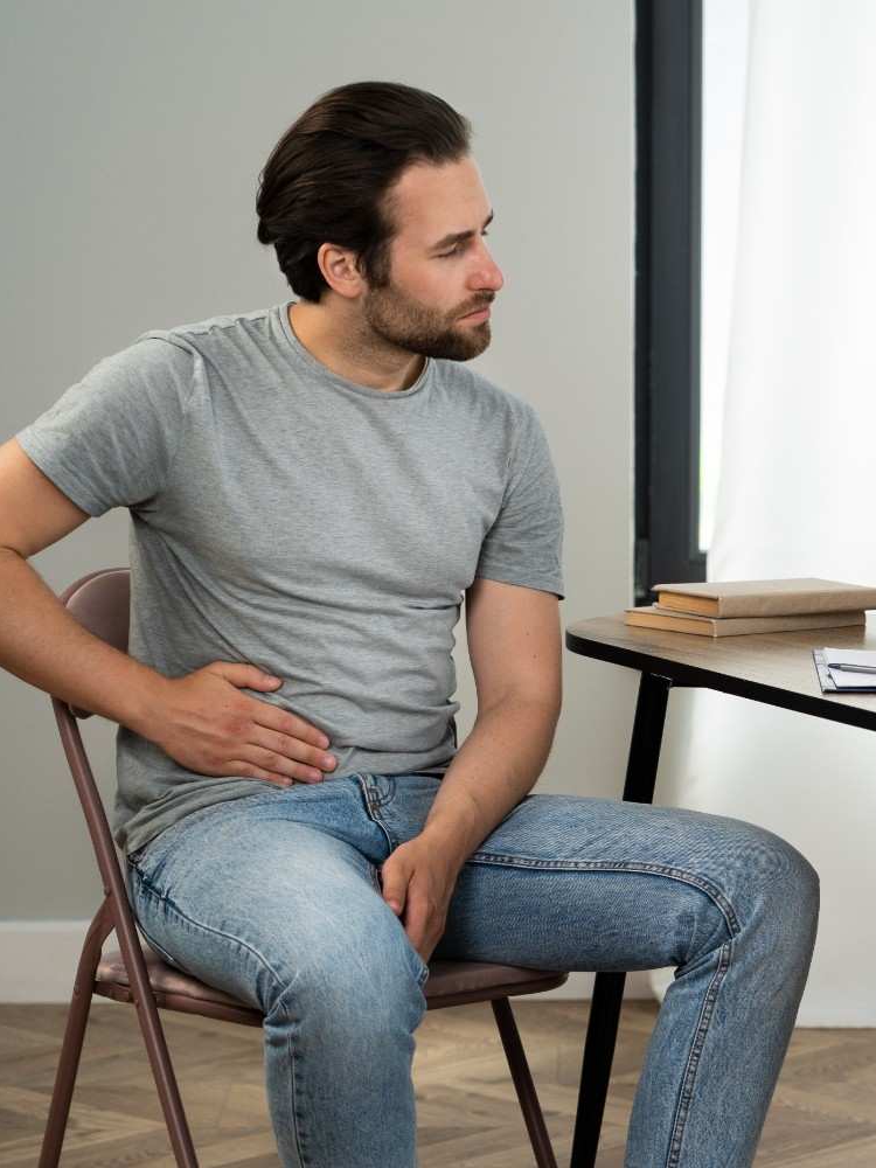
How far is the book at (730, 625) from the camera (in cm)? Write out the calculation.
Endpoints: (623, 619), (863, 625)
Physical size: about 28.2 cm
Apparent size = sqrt((863 - 623)^2 + (625 - 619)^2) = 240 px
Focal length: about 4560 px
Distance = focal length * physical size / apparent size = 4560 * 28.2 / 240 = 535.8 cm
